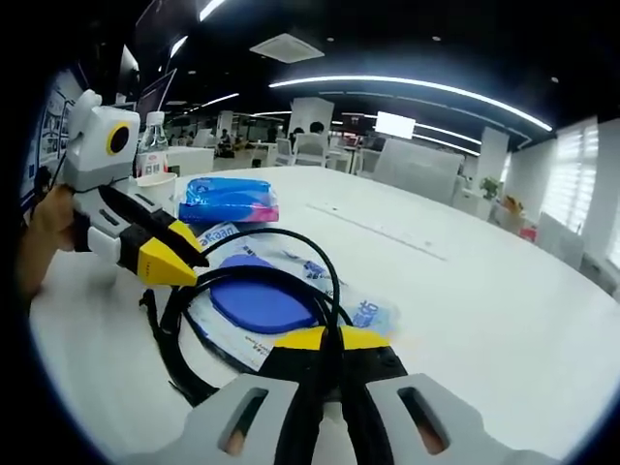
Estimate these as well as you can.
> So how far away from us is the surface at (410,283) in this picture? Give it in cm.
I'd estimate 22.9cm.
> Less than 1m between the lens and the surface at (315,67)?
no
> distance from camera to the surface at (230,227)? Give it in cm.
About 22.9cm.
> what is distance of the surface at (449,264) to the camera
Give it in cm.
I'd estimate 28.5cm.
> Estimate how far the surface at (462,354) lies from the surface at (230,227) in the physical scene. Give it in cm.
Estimated: 28.4cm.
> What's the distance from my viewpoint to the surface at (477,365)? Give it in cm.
12.0cm, roughly.
